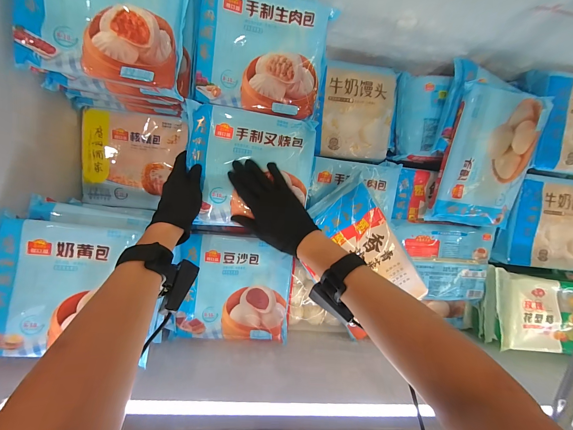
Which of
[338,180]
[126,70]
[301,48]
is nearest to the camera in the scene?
[126,70]

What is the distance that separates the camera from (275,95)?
0.433 metres

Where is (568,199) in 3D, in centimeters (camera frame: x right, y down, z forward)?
(64.8, -3.7, 58.7)

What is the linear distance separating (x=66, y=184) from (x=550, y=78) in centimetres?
101.3

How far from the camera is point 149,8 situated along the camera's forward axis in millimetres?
356

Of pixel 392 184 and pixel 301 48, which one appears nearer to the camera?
pixel 301 48

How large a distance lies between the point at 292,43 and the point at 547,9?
1.348 ft

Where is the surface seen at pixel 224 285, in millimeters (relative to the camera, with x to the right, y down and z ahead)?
(-118, 136, 487)

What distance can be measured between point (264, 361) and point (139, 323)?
26.8 cm

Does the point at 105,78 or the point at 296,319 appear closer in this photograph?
the point at 105,78

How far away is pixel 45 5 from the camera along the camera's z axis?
344 millimetres

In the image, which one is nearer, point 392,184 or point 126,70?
point 126,70

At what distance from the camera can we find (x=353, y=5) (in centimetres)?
46.4

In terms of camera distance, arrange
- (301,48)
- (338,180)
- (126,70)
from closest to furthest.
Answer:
(126,70) → (301,48) → (338,180)

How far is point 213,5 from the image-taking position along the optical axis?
1.314ft

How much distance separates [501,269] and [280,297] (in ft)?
1.574

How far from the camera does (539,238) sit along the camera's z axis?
586 millimetres

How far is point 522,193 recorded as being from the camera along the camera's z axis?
0.571m

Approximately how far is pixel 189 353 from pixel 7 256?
1.004ft

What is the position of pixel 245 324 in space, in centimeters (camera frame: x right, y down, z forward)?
(-7.9, 21.0, 48.8)

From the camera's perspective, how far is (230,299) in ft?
1.613

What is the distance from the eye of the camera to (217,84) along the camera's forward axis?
427 mm

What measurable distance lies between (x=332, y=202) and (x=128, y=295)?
0.343 m
